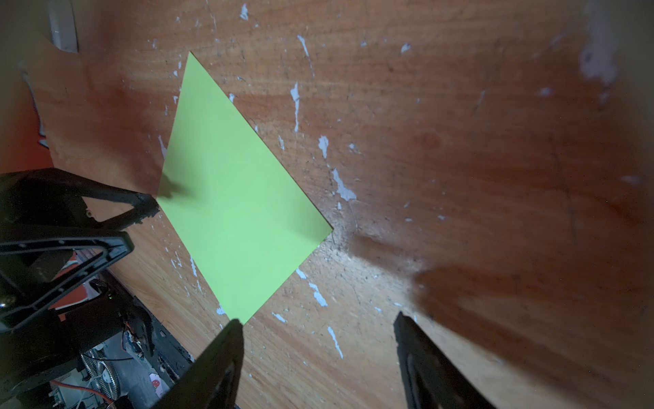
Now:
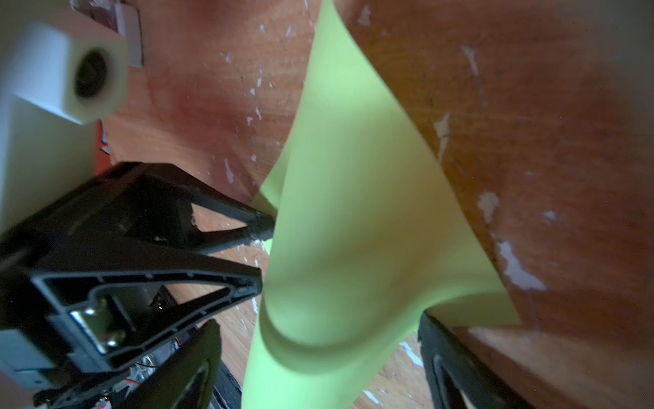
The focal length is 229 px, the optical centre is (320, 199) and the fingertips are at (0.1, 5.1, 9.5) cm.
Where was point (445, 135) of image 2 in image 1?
[297, 99]
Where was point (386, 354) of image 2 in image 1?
[282, 275]
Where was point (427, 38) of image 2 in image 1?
[280, 29]
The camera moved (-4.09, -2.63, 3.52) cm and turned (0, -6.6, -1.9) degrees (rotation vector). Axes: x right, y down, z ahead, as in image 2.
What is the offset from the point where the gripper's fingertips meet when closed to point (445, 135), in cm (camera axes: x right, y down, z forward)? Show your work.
Same point in image 1: (297, 99)
Lens distortion: small
Corrected for the turn = (297, 99) rotated by (0, 6.6, 1.9) degrees = (327, 99)
Disparity in x = 327 - 445 = -118 px
Pixels from centre = 327 - 320 = 7 px
Depth = (focal length × move right - pixels from centre × move ahead) / disparity = (229 × (-4.09) - 7 × 3.52) / (-118) = (-936.61 - 24.64) / (-118) = -961.25 / (-118) = 8.1 cm
Right of the camera ≈ 4.5 cm
Down from the camera ≈ -2.1 cm
From the fingertips = (right, down, depth) - fingertips = (4.5, -2.1, 8.1) - (0.1, 5.1, 9.5) = (4.4, -7.2, -1.4) cm
Between the fingers? no
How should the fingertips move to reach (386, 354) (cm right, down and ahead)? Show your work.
Same point in image 1: (282, 275)
Lens distortion: small
Corrected for the turn = (282, 275) rotated by (0, 6.6, 1.9) degrees = (306, 273)
Disparity in y = 273 - 354 = -81 px
Pixels from centre = 273 - 199 = 74 px
Depth = (focal length × move down - pixels from centre × move ahead) / disparity = (229 × (-2.63) - 74 × 3.52) / (-81) = (-602.27 - 260.48) / (-81) = -862.75 / (-81) = 10.7 cm
Right of the camera ≈ 3.1 cm
Down from the camera ≈ 6.8 cm
From the fingertips = (right, down, depth) - fingertips = (3.1, 6.8, 10.7) - (0.1, 5.1, 9.5) = (3.0, 1.7, 1.2) cm
Between the fingers? no
